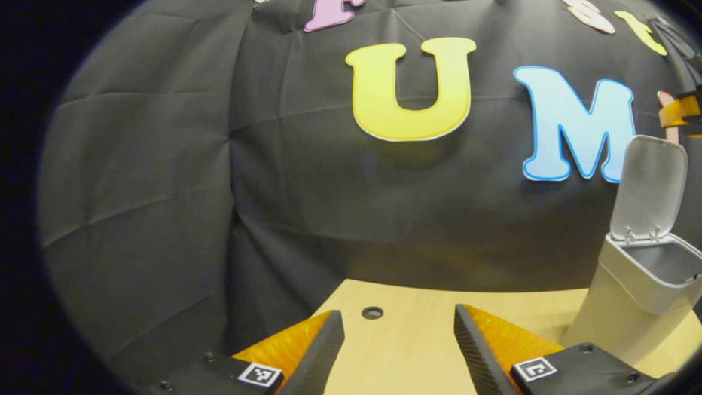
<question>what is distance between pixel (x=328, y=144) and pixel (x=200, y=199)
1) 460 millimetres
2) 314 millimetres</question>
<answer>1)</answer>
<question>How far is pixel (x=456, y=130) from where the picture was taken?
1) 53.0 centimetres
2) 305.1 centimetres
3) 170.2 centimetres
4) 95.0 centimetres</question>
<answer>1)</answer>
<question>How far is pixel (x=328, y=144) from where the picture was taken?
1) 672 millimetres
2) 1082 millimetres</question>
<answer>1)</answer>
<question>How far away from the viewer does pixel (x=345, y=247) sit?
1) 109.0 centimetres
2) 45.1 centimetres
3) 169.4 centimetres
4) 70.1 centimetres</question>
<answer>4)</answer>
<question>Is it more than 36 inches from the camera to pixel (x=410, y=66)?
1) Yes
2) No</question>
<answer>2)</answer>
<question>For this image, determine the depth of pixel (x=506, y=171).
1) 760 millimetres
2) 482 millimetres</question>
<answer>2)</answer>
